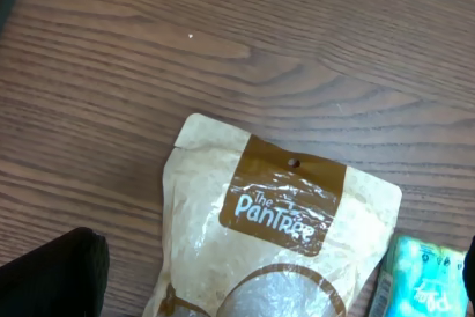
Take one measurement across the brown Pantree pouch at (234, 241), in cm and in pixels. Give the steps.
Physical size ~ 13.3 cm
Endpoints: (163, 217), (362, 286)
Size in the image = sqrt((362 - 163)**2 + (286 - 217)**2) = 211 px
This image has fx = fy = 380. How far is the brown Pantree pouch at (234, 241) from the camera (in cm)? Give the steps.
Depth = focal length * physical size / size in the image = 380 * 13.3 / 211 = 24.0 cm
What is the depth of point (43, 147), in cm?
24.7
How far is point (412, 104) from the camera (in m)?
0.278
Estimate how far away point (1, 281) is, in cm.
6.5
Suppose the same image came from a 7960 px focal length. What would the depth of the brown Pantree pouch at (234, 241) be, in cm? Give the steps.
Depth = focal length * physical size / size in the image = 7960 * 13.3 / 211 = 501.7 cm
